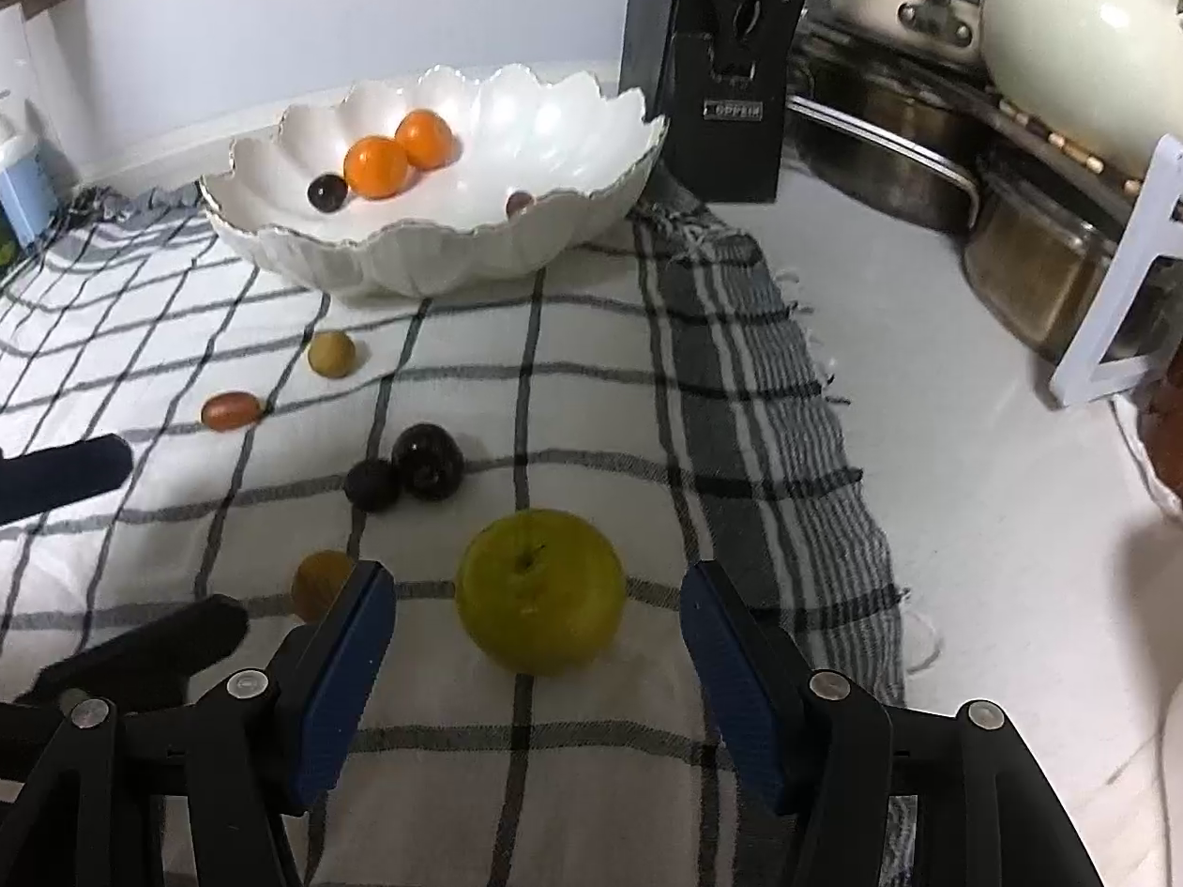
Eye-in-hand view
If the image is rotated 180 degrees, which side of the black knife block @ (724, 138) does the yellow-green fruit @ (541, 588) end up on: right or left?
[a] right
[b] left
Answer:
[a] right
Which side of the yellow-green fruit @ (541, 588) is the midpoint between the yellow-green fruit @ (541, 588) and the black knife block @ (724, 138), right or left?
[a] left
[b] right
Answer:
[b] right
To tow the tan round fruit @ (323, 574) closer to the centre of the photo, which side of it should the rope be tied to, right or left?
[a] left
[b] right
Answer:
[b] right
